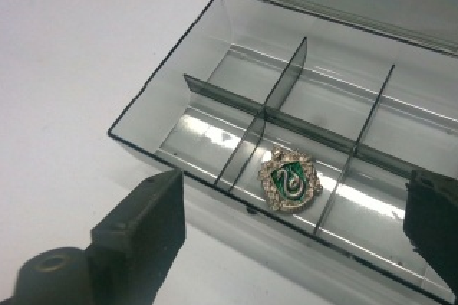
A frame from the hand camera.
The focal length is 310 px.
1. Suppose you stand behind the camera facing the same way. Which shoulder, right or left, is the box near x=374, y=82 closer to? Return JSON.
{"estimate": "right"}
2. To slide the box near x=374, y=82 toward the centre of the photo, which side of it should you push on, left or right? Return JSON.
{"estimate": "right"}
